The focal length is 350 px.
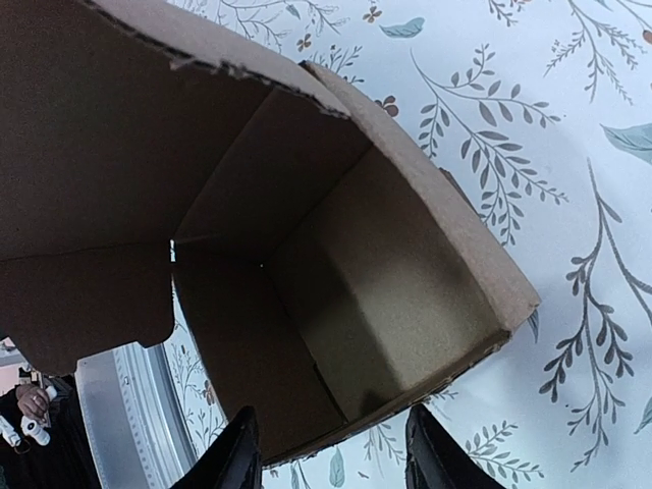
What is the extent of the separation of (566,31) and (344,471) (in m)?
0.232

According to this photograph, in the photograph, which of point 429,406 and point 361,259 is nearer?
point 429,406

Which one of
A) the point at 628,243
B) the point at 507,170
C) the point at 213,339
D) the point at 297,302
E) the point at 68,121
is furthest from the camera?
the point at 297,302

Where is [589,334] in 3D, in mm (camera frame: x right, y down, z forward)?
(92, 32, 95)

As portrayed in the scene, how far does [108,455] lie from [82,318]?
0.566 m

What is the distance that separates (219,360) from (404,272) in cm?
8.9

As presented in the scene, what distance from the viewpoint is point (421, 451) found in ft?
0.245

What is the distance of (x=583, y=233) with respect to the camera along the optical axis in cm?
10.0

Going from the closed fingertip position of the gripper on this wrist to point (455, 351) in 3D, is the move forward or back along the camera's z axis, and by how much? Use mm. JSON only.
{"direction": "forward", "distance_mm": 33}

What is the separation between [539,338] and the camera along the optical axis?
107 mm

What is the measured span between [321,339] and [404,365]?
0.151ft

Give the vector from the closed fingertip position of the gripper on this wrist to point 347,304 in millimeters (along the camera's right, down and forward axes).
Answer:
(8, -24, 65)

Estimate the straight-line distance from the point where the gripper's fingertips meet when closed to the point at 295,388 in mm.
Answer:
65

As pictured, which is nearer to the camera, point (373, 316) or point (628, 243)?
point (628, 243)

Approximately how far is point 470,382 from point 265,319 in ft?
0.335

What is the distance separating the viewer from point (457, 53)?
5.40 inches

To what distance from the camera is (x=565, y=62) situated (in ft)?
0.344

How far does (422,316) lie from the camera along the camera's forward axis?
137mm

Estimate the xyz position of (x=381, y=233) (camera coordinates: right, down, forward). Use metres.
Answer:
(0.023, -0.004, 0.148)

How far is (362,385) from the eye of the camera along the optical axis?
0.151m

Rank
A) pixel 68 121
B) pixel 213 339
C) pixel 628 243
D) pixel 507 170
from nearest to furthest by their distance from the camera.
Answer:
pixel 68 121 → pixel 628 243 → pixel 507 170 → pixel 213 339

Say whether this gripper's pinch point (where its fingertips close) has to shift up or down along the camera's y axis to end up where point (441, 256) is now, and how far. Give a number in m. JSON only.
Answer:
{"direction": "up", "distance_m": 0.047}

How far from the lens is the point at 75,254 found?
0.380 ft

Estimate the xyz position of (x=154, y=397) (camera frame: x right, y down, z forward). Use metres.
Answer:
(-0.179, 0.161, 0.305)

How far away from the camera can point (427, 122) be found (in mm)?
146

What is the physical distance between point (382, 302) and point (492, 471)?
88 millimetres

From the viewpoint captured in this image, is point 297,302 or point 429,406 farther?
point 297,302
